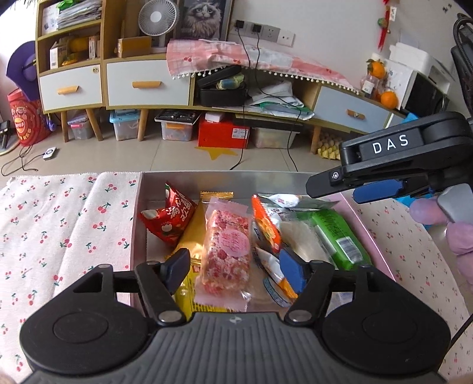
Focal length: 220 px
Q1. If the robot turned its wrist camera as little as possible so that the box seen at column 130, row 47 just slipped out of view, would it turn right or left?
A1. right

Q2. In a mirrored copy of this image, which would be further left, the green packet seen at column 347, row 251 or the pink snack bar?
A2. the green packet

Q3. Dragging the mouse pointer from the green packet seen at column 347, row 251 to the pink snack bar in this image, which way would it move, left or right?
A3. left

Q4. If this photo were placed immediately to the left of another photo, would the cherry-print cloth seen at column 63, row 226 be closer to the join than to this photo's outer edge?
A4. no

